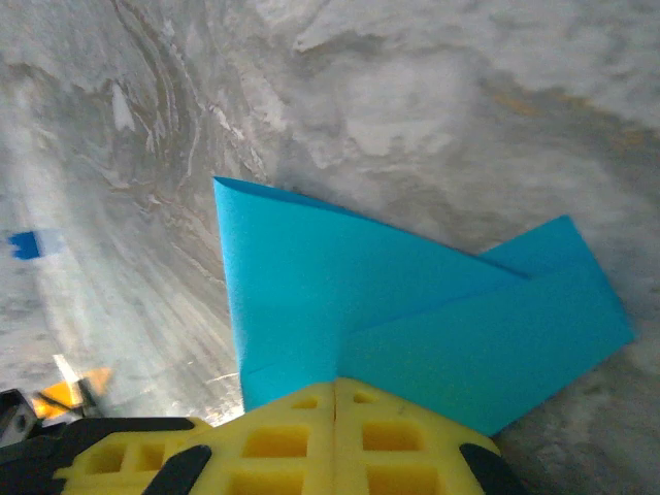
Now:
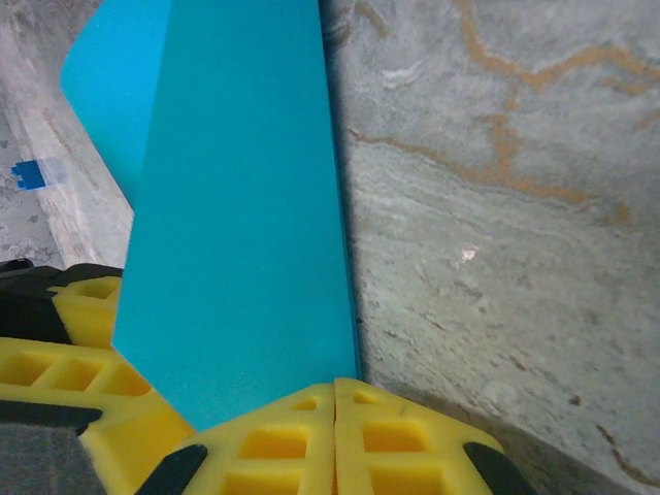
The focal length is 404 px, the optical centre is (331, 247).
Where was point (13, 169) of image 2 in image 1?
[10, 239]
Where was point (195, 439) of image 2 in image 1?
on the gripper
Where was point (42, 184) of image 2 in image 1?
[39, 254]
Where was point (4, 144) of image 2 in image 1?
out of view
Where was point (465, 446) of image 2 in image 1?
on the gripper
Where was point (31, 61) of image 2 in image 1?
[51, 174]
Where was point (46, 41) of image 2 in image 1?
[74, 181]
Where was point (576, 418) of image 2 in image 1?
out of view
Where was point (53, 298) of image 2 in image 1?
out of view
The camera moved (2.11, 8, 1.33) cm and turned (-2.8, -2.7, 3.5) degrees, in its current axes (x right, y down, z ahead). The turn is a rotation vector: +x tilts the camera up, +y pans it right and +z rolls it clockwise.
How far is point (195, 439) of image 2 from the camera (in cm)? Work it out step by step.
Same point in image 1: it moves with the camera, so can't triangulate
Depth by eye ≈ 6.6 cm
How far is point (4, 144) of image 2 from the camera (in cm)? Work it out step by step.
Same point in image 1: out of view, so can't triangulate
Depth by eye ≈ 58.6 cm
